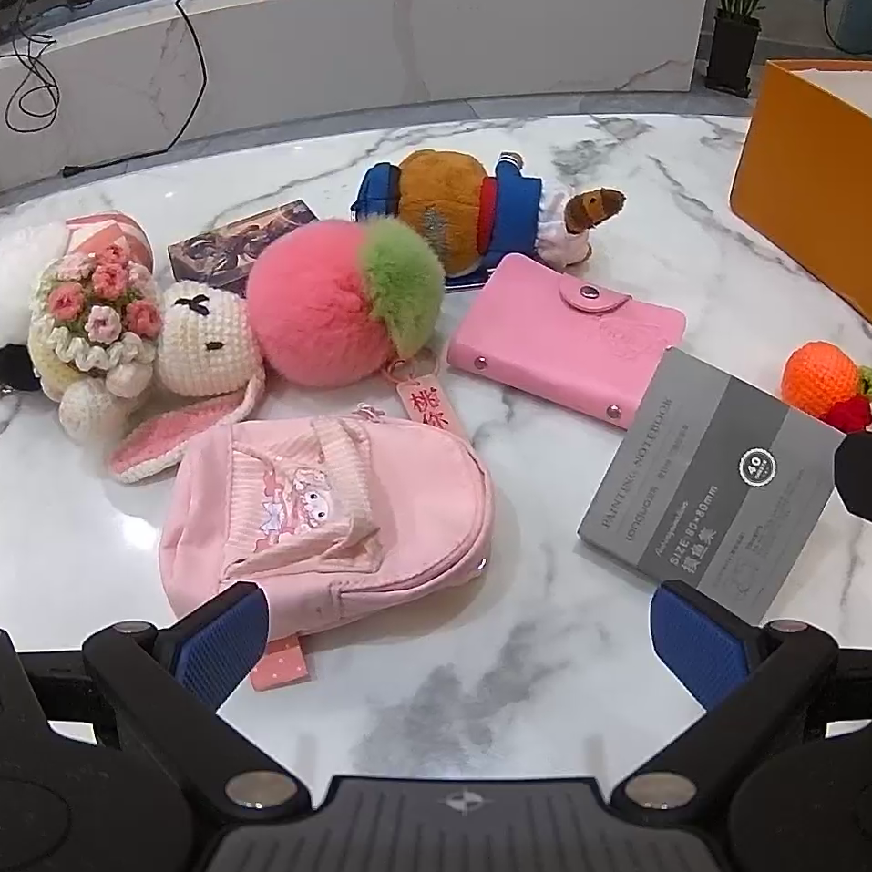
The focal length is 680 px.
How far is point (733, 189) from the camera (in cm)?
43.3
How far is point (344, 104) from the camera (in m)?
1.40
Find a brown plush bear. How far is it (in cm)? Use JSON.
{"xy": [469, 205], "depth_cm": 34.4}
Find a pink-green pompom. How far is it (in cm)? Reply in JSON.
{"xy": [342, 296], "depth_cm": 28.2}
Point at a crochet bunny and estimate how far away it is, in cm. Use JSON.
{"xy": [132, 342], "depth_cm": 26.3}
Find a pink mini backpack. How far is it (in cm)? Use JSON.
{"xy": [323, 524], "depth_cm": 23.2}
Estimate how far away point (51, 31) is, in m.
1.16
